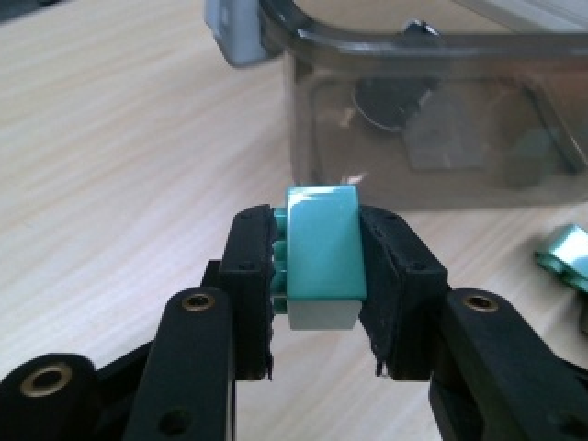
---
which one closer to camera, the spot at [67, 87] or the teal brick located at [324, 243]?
The teal brick located at [324, 243]
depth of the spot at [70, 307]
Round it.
21 centimetres
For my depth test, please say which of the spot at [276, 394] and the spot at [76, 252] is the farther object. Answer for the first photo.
The spot at [76, 252]
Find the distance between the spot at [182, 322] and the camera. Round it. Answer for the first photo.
7 centimetres
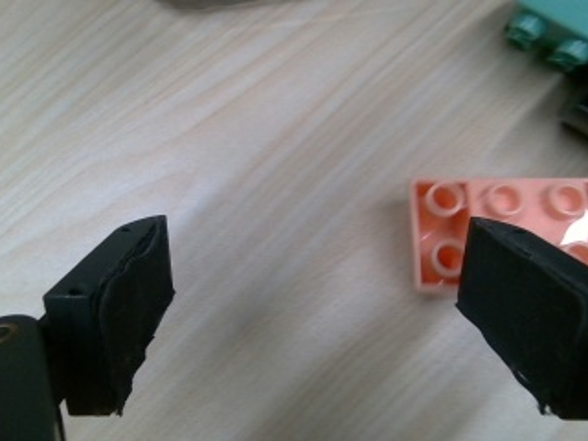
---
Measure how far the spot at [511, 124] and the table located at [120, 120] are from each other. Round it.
14 centimetres
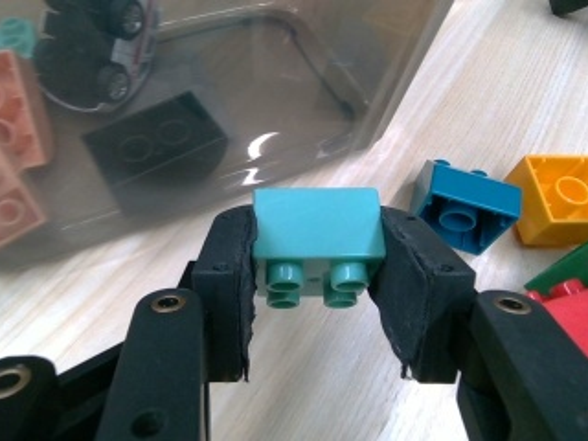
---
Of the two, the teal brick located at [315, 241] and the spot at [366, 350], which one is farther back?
The spot at [366, 350]
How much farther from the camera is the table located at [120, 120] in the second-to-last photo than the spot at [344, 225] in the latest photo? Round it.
5 centimetres
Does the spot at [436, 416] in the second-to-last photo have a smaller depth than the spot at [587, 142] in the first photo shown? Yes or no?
Yes
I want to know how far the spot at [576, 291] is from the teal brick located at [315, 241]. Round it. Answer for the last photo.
9 centimetres
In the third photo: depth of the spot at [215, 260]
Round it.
8 centimetres
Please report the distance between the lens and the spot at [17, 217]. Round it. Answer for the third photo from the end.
23 centimetres
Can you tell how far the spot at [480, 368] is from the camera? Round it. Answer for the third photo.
7 centimetres
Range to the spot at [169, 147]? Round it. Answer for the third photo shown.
18 centimetres
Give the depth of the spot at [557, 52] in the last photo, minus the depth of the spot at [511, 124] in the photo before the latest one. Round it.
10 centimetres
